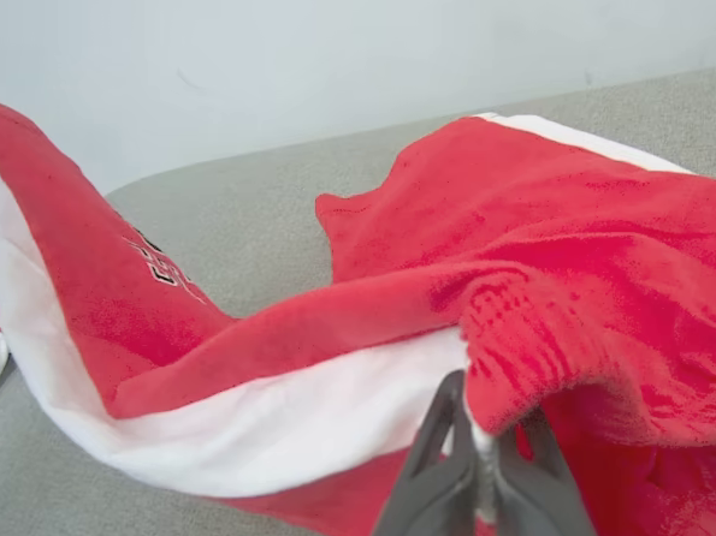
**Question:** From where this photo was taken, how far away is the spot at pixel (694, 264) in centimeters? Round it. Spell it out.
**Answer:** twenty centimetres

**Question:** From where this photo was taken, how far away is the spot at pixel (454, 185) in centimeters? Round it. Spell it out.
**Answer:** thirty-three centimetres

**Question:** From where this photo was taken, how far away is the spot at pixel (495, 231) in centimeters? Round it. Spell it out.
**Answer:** twenty-eight centimetres

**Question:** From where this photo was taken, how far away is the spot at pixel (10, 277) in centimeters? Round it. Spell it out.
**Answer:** twenty-one centimetres

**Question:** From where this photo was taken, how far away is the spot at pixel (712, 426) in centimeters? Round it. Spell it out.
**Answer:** fifteen centimetres

